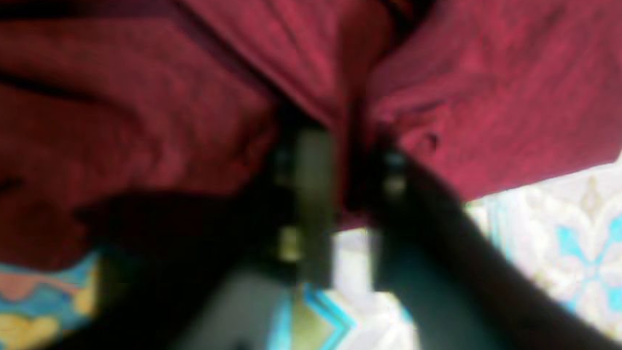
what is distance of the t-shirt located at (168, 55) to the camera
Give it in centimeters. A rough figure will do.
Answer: 9 centimeters
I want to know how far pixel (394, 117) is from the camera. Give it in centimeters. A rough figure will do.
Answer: 11 centimeters
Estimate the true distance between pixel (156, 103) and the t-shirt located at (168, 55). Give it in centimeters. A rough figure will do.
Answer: 1 centimeter
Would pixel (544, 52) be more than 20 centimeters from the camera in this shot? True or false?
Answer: False
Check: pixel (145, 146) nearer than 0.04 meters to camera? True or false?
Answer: False
